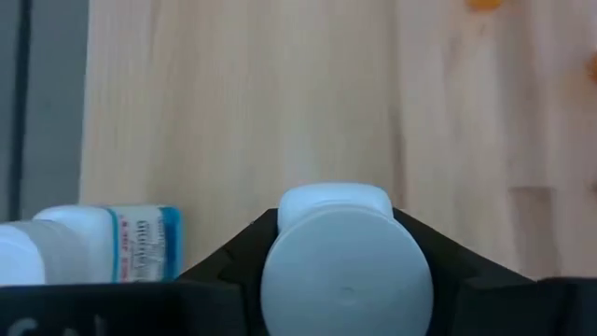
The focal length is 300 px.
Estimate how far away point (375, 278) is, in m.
0.067
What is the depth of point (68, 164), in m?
1.221
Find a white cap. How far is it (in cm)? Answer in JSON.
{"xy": [21, 261], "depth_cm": 9.8}
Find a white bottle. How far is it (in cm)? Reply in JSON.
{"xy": [347, 285], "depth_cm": 6.7}
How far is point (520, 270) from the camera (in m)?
0.279
